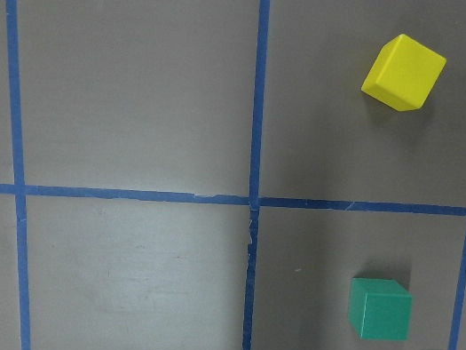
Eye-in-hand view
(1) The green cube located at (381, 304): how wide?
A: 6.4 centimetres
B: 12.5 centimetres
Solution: A
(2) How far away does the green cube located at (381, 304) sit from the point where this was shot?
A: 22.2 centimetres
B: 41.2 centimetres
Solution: B
